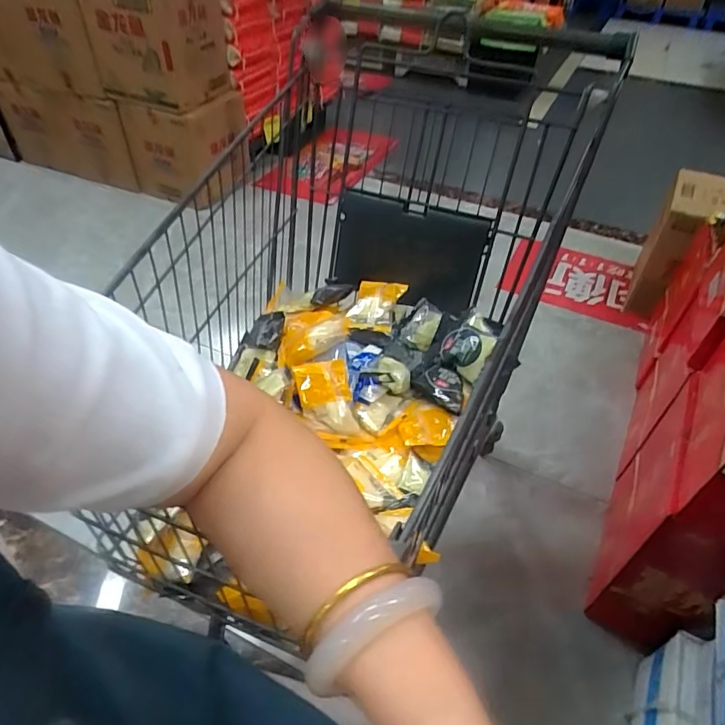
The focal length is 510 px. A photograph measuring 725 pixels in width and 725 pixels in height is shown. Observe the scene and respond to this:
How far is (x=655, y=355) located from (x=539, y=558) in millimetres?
614

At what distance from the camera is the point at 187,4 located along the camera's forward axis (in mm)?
1177

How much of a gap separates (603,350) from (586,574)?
704mm

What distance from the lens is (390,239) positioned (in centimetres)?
77.6

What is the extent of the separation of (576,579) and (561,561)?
0.040m

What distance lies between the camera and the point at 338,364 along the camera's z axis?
65.9 centimetres

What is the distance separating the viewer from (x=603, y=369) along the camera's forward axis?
55.70 inches

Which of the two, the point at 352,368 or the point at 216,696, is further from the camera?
the point at 352,368

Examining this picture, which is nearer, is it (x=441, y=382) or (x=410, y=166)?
(x=441, y=382)

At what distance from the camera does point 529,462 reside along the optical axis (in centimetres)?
118.9

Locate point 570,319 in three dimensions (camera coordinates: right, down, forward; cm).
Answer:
(63.0, -13.0, 153.9)

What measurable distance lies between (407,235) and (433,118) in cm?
130.9

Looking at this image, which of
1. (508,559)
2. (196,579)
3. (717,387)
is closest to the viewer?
(196,579)

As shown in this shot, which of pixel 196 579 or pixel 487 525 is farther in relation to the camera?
pixel 487 525

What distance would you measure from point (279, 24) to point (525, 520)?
1624 millimetres

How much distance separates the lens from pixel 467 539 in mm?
1074

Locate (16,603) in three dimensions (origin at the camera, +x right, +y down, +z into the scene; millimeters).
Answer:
(-143, 100, 211)

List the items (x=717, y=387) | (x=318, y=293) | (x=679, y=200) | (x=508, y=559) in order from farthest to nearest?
(x=679, y=200) → (x=508, y=559) → (x=717, y=387) → (x=318, y=293)

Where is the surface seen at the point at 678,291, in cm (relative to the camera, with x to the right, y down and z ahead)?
(83.8, -18.8, 135.1)

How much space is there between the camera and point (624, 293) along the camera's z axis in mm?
1659

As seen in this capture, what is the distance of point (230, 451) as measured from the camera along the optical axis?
0.272 meters

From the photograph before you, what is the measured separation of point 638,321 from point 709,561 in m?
1.029

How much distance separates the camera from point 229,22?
1.423 metres
